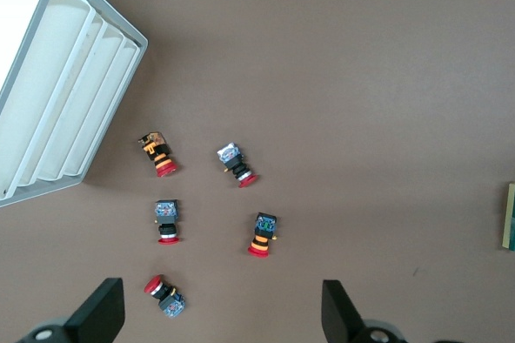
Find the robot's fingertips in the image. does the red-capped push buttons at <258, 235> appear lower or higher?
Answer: higher
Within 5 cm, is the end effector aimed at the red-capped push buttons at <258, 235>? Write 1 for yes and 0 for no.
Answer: 0
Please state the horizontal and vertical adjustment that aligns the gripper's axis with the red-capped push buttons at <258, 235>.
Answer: 3.6 cm to the right, 8.9 cm down
